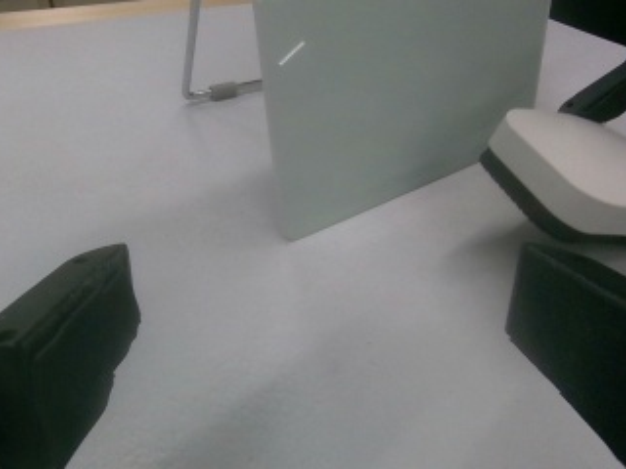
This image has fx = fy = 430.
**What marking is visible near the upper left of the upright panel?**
A short, white diagonal line

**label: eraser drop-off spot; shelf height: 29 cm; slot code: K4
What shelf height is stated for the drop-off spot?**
The stated shelf height is 29 cm.

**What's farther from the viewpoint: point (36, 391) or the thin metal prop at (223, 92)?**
the thin metal prop at (223, 92)

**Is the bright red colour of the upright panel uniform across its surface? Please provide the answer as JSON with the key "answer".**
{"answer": "The upright panel is not bright red; it is a pale greyish green."}

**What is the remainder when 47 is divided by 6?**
The remainder is 5.

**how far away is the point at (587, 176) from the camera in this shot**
approximately 174 mm

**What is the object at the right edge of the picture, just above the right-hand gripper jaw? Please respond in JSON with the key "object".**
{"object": "a block with a white top and a dark underside, resembling a board eraser"}

